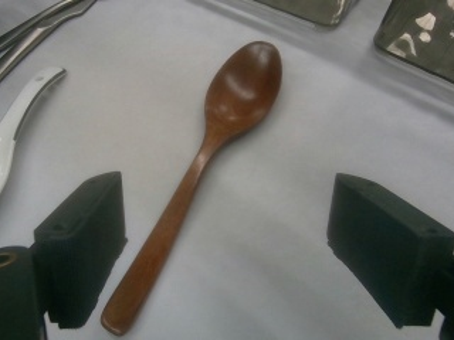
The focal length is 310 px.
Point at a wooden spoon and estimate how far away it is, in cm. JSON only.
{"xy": [210, 133], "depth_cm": 17.7}
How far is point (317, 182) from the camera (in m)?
0.168
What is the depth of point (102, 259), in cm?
8.2
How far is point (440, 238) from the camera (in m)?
0.064
